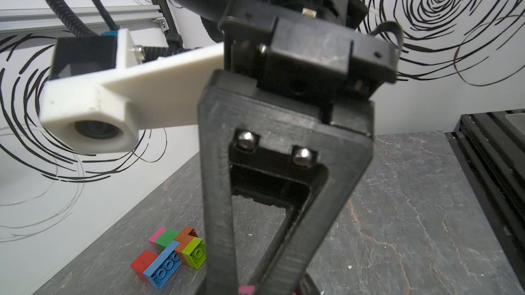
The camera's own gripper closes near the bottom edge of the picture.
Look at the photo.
[INFO] hand lateral shift for the green brick seen at (194, 252): left by 10.0 centimeters
[INFO] the green brick seen at (194, 252) depth along approach from the gripper tips: 19.2 centimeters
